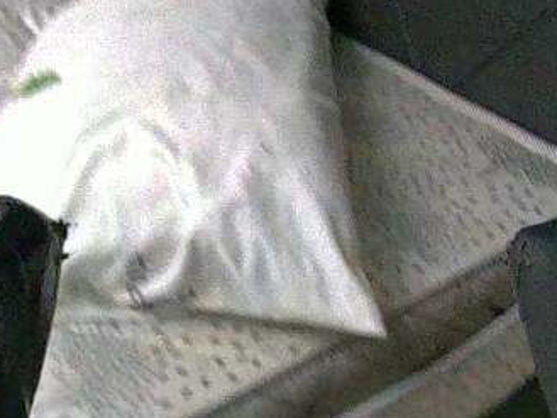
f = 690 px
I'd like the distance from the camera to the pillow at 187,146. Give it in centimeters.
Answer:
49.9 centimeters
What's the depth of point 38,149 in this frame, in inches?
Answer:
19.9 inches
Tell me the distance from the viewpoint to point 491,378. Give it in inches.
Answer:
25.2 inches
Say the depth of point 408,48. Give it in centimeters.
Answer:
81.4 centimeters
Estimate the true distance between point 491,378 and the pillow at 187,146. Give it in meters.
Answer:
0.353 meters
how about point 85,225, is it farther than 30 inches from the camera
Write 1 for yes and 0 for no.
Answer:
0
